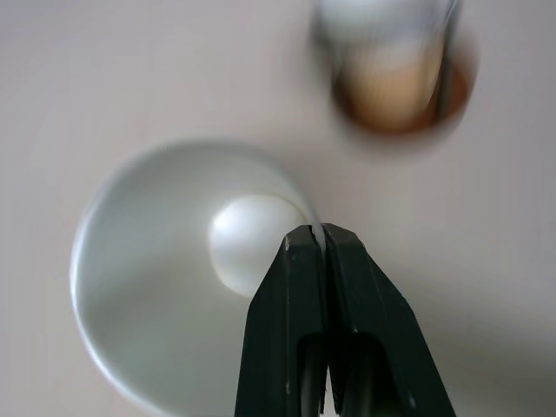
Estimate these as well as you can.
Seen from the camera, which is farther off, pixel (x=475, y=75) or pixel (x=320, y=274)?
Pixel (x=475, y=75).
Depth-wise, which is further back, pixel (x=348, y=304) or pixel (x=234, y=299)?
Pixel (x=234, y=299).
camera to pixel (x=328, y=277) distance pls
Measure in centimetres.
Around 7.2 centimeters.
